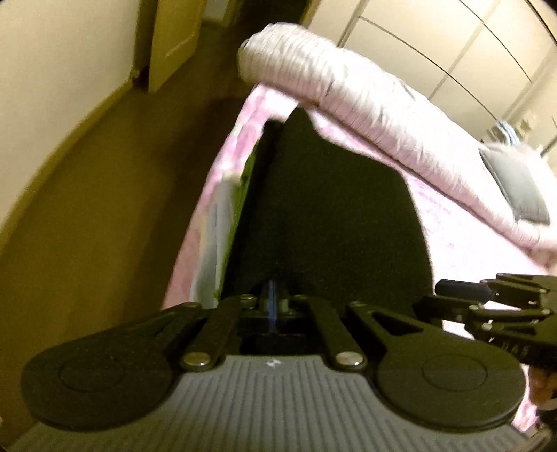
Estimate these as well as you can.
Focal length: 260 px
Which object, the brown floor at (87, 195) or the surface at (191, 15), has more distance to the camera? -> The surface at (191, 15)
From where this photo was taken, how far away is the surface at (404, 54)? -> 1.48 m
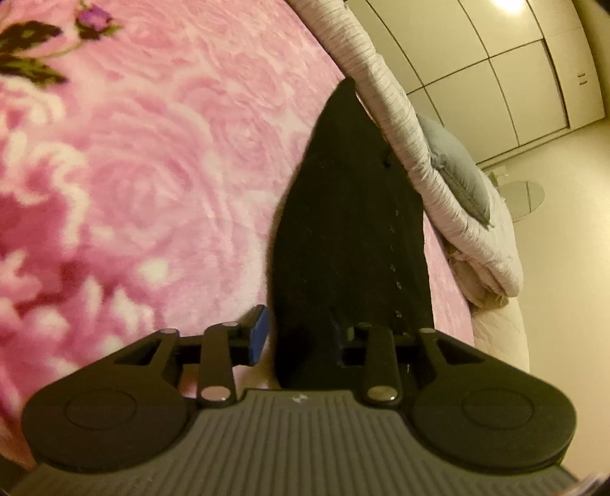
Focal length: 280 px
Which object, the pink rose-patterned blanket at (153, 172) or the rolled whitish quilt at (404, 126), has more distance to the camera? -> The rolled whitish quilt
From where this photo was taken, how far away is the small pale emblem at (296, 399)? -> 0.06 m
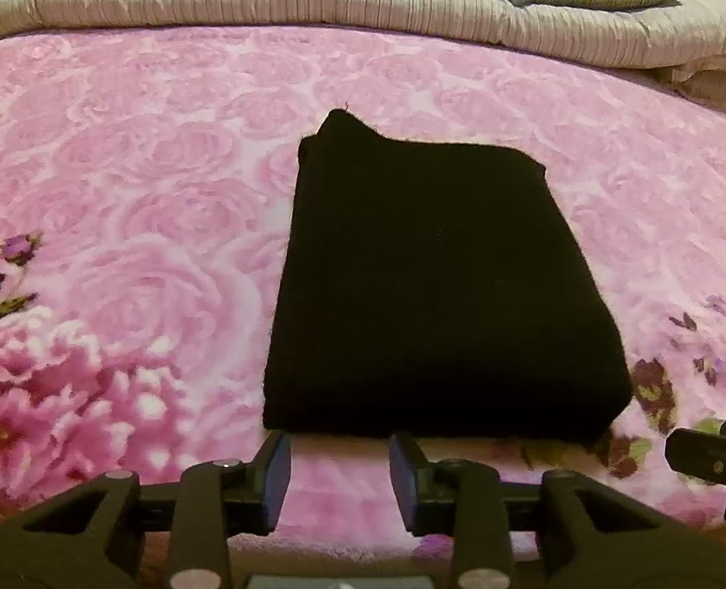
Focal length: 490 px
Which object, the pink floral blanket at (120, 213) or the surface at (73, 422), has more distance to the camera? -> The pink floral blanket at (120, 213)
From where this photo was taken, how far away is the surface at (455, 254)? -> 0.28 m
